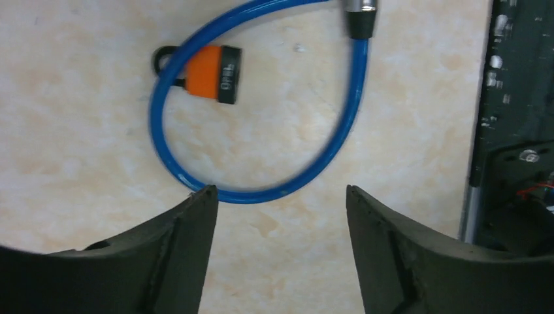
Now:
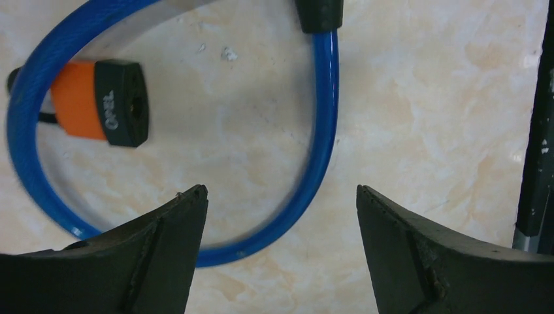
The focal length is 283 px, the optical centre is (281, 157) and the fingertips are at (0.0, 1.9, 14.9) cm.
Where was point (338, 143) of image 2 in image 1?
[358, 112]
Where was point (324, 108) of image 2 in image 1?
[353, 90]
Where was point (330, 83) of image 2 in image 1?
[360, 74]
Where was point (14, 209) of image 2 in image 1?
[117, 151]
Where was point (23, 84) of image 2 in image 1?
[175, 60]
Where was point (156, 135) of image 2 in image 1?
[240, 99]
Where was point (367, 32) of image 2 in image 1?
[385, 41]
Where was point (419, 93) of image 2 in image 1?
[411, 82]
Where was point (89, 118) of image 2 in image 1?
[210, 82]
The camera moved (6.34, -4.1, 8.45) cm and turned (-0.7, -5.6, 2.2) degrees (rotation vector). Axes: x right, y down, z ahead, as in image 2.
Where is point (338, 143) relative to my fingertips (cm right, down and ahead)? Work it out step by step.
Match in image 1: (358, 112)
Lens distortion: small
Corrected for the turn = (358, 112) rotated by (0.7, 5.6, -2.2) degrees = (387, 103)
Shift in x = 387 - 338 = 49 px
Pixels from centre = 387 - 281 = 106 px
Depth = (focal length · move right - pixels from centre · move ahead) / shift = (283 · 6.34 - 106 · 8.45) / 49 = (1794.22 - 895.7) / 49 = 898.52 / 49 = 18.3 cm
Right of the camera = (x - centre x) · depth / focal length = (338 - 281) · 18.3 / 283 = 3.7 cm
Down from the camera = (y - centre y) · depth / focal length = (143 - 157) · 18.3 / 283 = -0.9 cm
From the fingertips = (right, down, depth) - fingertips = (3.7, -0.9, 18.3) - (0.0, 1.9, 14.9) = (3.7, -2.8, 3.4) cm
Would the fingertips close on that exact spot? no
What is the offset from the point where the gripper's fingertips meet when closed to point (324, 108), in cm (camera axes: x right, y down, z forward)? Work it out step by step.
Match in image 1: (353, 90)
Lens distortion: small
Corrected for the turn = (353, 90) rotated by (0.7, 5.6, -2.2) degrees = (381, 81)
Shift in x = 381 - 324 = 57 px
Pixels from centre = 381 - 281 = 100 px
Depth = (focal length · move right - pixels from centre · move ahead) / shift = (283 · 6.34 - 100 · 8.45) / 57 = (1794.22 - 845) / 57 = 949.22 / 57 = 16.7 cm
Right of the camera = (x - centre x) · depth / focal length = (324 - 281) · 16.7 / 283 = 2.5 cm
Down from the camera = (y - centre y) · depth / focal length = (108 - 157) · 16.7 / 283 = -2.9 cm
From the fingertips = (right, down, depth) - fingertips = (2.5, -2.9, 16.7) - (0.0, 1.9, 14.9) = (2.5, -4.8, 1.8) cm
Would the fingertips close on that exact spot? no
